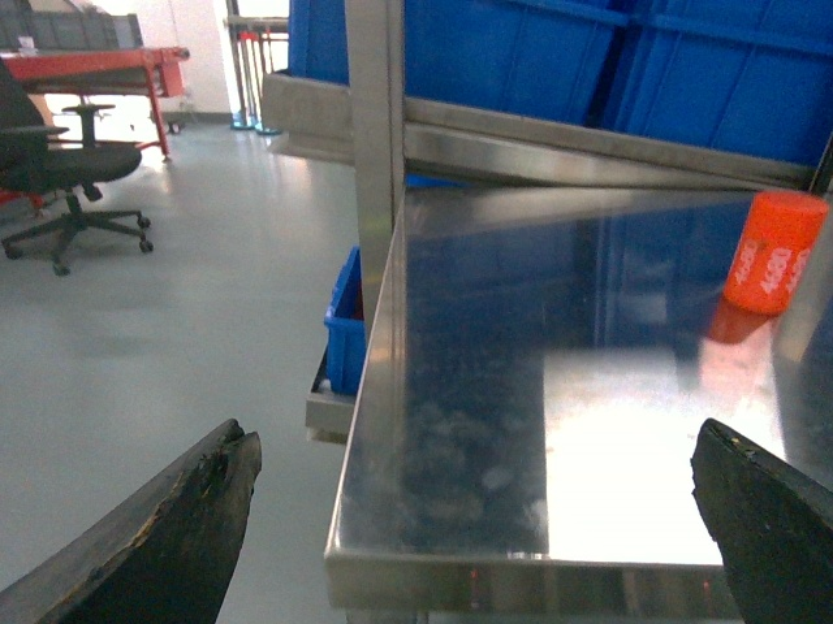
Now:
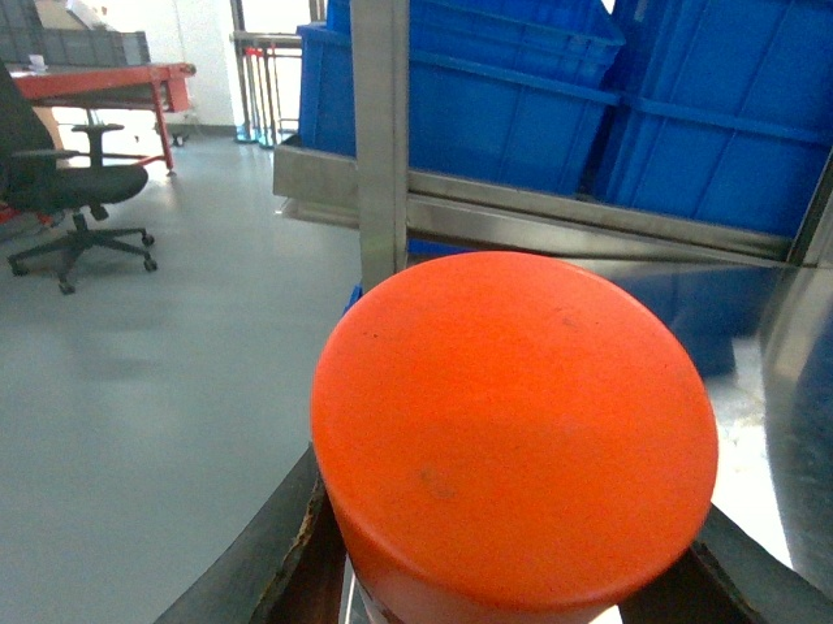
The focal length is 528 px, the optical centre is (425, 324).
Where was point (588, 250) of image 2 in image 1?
[598, 182]
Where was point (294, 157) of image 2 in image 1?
[284, 86]
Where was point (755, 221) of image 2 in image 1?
[775, 149]
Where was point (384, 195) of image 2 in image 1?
[380, 121]
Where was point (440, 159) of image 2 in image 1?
[439, 91]
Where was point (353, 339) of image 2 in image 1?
moved
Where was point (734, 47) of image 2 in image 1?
out of view
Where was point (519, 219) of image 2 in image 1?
[525, 146]
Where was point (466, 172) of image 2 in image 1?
[467, 105]
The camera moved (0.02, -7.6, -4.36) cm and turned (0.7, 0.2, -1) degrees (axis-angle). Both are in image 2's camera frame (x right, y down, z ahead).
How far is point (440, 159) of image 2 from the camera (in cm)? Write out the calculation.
Match in image 1: (439, 91)
Lens distortion: small
Without the rotation = (439, 91) rotated by (-0.7, -0.2, 1) degrees = (441, 99)
Disparity in y = 99 − 159 = -60 px
Pixels from centre = 99 − 324 = -225 px
Depth = (focal length × move down − pixels from centre × move ahead) ÷ disparity = (528 × (-7.6) − (-225) × (-4.36)) ÷ (-60) = (-4012.8 − 981) ÷ (-60) = -4993.8 ÷ (-60) = 83.2 cm
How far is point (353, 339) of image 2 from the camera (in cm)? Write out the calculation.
Match in image 1: it moved, so can't triangulate
Estimated depth ≈ 6.6 cm
